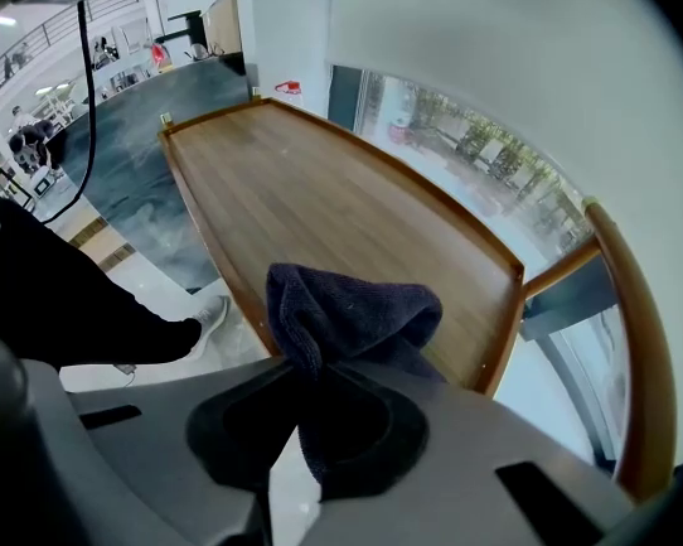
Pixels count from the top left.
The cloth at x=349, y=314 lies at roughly 4 in from the camera.
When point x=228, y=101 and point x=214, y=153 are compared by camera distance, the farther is point x=228, y=101.
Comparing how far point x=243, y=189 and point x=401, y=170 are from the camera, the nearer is point x=243, y=189.
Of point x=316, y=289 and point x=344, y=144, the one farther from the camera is point x=344, y=144.
